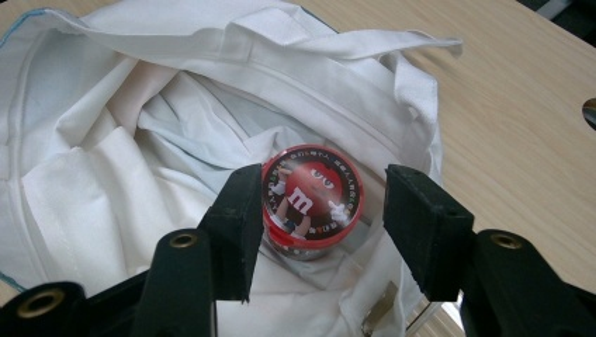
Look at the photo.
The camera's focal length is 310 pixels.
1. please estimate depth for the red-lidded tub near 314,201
About 7 in.
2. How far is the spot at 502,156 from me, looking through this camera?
About 11 in.
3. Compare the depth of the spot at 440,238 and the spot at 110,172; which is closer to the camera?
The spot at 440,238.
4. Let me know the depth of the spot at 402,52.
About 13 in.
